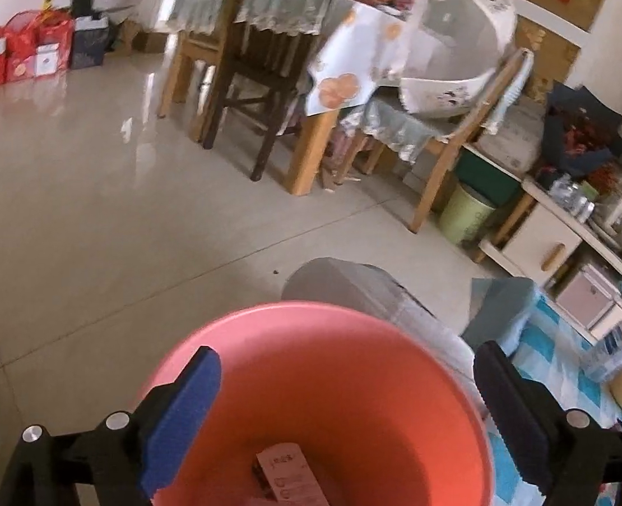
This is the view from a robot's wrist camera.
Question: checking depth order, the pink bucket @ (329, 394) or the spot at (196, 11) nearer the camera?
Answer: the pink bucket @ (329, 394)

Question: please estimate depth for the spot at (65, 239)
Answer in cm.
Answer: 83.3 cm

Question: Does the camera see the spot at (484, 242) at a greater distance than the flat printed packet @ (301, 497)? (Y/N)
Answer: Y

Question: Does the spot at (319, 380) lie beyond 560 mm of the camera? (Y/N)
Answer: N

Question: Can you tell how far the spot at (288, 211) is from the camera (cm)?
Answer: 125.8 cm

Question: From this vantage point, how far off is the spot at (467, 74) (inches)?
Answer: 39.4 in

